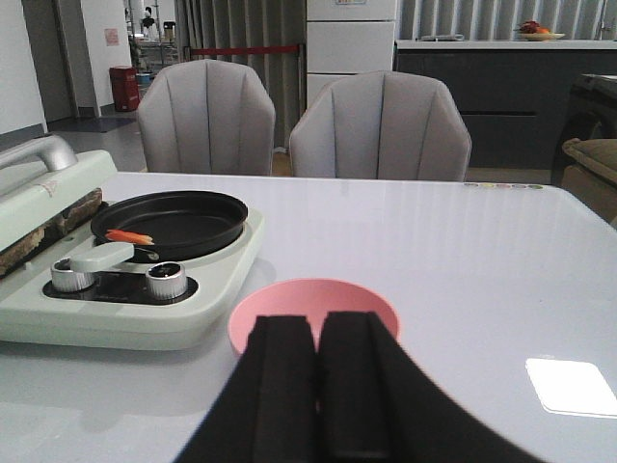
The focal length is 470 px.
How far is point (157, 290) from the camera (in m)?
0.39
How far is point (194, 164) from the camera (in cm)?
181.5
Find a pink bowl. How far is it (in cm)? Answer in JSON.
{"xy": [311, 298], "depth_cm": 42.2}
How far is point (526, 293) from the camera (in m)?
0.52
